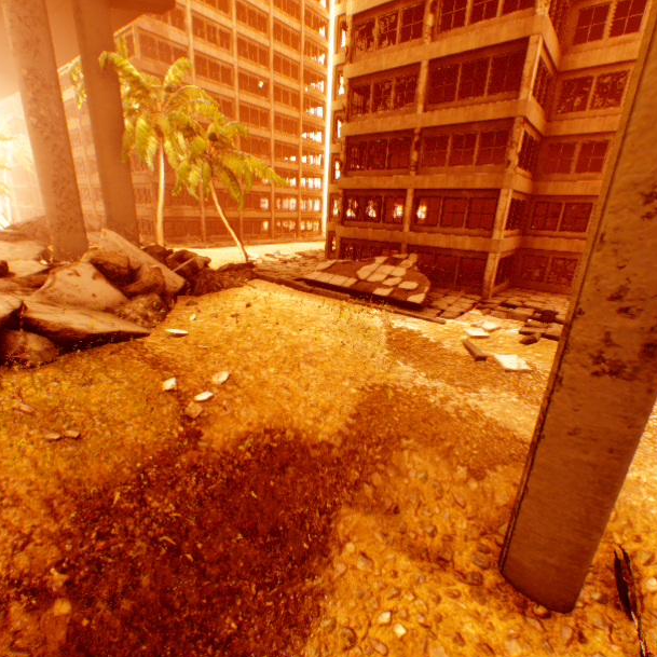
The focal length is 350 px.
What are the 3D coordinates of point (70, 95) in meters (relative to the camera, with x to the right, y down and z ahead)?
(-29.31, -26.48, 38.73)

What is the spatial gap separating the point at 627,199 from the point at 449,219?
31.2 meters

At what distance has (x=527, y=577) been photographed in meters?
5.94

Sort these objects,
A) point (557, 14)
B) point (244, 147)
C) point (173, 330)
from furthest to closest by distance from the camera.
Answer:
point (244, 147), point (557, 14), point (173, 330)

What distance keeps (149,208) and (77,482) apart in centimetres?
3422

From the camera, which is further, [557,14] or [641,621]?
[557,14]

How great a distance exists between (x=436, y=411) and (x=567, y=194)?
17221 mm

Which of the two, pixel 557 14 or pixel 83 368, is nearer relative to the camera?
pixel 83 368

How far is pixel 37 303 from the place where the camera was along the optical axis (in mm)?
8313

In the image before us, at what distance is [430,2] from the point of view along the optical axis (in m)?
16.7

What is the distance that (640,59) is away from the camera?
3.91 meters

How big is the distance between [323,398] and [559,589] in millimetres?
5580

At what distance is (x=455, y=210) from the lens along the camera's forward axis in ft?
106

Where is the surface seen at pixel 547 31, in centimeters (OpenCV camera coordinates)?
(957, -1296, 1516)

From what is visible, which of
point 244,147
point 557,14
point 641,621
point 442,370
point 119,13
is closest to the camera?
point 641,621

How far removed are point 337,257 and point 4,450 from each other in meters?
20.4

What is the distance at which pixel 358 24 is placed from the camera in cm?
1931

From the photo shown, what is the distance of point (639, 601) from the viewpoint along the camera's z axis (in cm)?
596

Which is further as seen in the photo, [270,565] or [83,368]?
[83,368]

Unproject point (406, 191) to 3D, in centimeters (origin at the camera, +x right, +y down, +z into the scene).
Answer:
(445, -784, 1979)

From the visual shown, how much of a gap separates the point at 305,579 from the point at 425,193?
60.9 feet

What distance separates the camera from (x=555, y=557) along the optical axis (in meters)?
5.57

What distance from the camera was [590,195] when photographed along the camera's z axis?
18.7 meters
